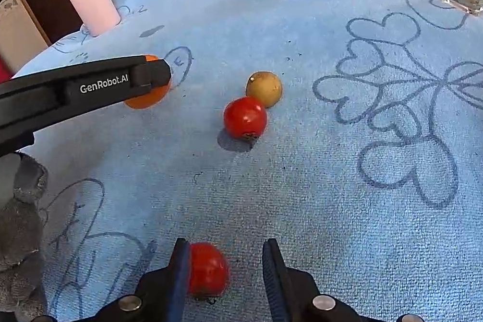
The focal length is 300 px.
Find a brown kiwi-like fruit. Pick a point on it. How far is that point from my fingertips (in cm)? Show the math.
Where the fingertips would meet: at (225, 255), depth ≈ 12.9 cm
Brown kiwi-like fruit: at (264, 88), depth ≈ 18.9 cm
Forward = object depth - fingertip depth = 18.9 - 12.9 = 6.0 cm
Right of the fingertips ≈ 2.6 cm
Down from the fingertips ≈ -9.3 cm
Total distance = √(forward² + right² + down²) = √(6.0² + 2.6² + (-9.3)²) = 11.4 cm
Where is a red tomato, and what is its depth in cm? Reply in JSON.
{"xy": [209, 271], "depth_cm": 12.3}
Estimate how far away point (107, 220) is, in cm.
18.5
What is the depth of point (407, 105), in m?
0.163
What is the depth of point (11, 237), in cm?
10.7
